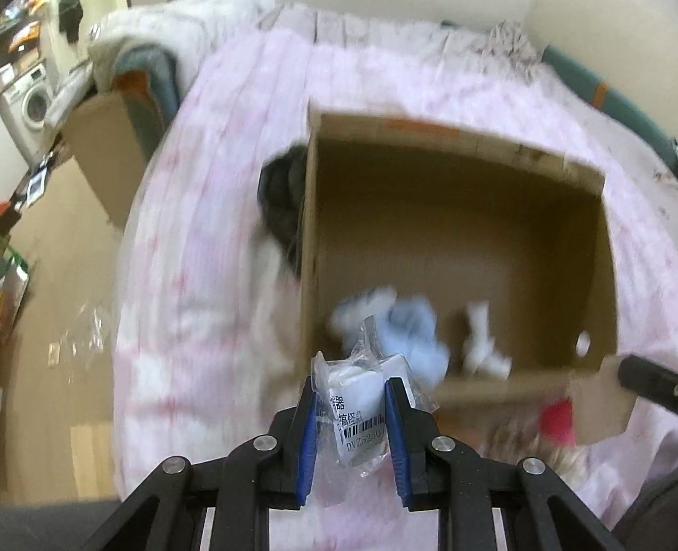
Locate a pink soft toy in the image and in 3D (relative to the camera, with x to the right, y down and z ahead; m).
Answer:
(557,422), at (0.205, 0.133, 0.206)

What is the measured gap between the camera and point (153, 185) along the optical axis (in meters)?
0.356

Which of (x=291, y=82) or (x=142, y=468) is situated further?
(x=291, y=82)

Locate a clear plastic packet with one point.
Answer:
(357, 404)

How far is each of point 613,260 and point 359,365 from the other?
26.8cm

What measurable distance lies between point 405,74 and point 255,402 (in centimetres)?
73.6

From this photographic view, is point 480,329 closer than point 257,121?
Yes

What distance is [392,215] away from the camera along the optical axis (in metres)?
0.301

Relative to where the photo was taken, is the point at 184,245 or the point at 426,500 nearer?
the point at 426,500

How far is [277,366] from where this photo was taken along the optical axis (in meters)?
0.250

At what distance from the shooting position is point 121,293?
0.305 meters

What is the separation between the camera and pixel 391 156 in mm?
223

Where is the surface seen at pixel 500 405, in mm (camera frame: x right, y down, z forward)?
(151, 119, 237)

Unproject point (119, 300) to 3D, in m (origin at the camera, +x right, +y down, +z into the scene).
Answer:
(-0.270, 0.023, 0.303)

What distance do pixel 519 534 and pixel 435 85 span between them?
784mm

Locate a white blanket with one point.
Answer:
(179, 22)

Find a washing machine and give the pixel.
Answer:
[29, 102]

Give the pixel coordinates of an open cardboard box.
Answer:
(460, 141)

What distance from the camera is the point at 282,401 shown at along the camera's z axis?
0.233 meters

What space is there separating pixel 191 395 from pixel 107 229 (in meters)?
1.186

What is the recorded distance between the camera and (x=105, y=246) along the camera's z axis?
954 millimetres

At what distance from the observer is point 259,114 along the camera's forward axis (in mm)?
447
